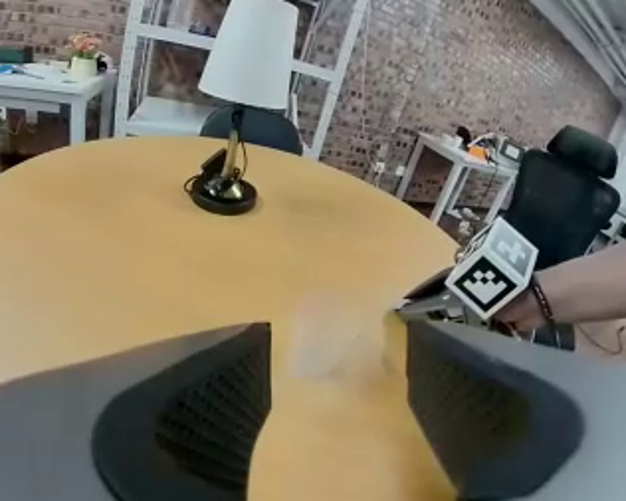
The extra depth of the surface at (545,54) over the surface at (290,270) is 189.7 centimetres.
From the viewpoint of this photo, the surface at (387,135) is 245.9 centimetres away.
Looking at the surface at (438,329) and the cup at (329,345), the one further back is the cup at (329,345).
Measured in 3D, the distance from the surface at (545,54) to the cup at (329,345) is 410.1 centimetres.
The camera's distance to the surface at (470,44) comes out to 209.9 centimetres.
The surface at (94,276) appears at a camera distance of 35.7 centimetres.
